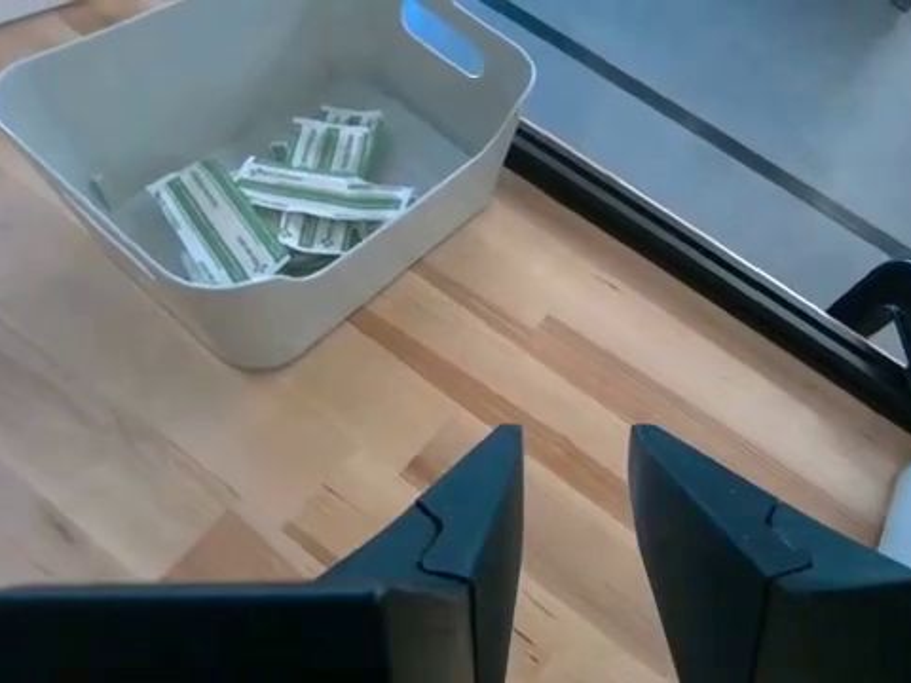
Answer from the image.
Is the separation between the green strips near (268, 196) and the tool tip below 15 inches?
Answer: Yes
